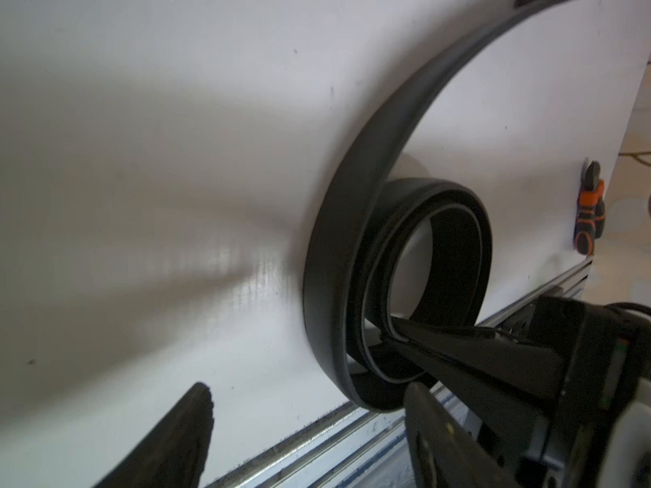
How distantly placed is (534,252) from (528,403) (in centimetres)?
27.9

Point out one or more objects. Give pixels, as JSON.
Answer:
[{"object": "coil", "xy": [397, 270]}]

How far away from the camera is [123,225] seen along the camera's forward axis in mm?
89

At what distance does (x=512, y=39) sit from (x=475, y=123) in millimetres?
66

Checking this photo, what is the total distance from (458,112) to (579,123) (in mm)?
261

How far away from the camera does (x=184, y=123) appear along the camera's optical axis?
92mm

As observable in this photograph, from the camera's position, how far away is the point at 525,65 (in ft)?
0.752

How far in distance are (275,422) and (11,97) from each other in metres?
0.169

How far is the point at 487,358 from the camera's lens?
143 mm

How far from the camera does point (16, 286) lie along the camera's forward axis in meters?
0.077

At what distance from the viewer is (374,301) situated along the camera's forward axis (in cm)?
14.9

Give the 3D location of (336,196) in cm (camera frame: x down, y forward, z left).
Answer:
(-2.1, 13.2, -0.5)

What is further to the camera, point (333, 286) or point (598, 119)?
point (598, 119)

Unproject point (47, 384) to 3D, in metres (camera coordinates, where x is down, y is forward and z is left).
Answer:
(0.045, 0.087, 0.095)

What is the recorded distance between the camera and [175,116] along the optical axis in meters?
0.091

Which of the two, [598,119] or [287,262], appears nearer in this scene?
[287,262]

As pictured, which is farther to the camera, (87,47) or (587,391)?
(587,391)

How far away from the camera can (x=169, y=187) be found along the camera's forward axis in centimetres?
9.5
